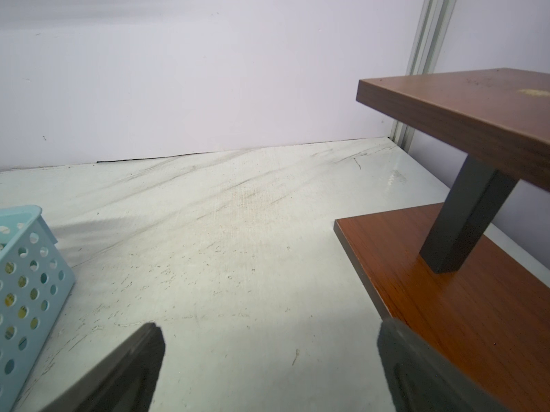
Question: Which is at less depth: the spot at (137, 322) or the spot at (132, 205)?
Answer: the spot at (137, 322)

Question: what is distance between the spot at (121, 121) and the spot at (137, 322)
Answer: 0.333m

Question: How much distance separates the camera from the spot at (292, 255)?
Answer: 0.263m

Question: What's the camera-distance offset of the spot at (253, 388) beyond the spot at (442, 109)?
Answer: 0.046m

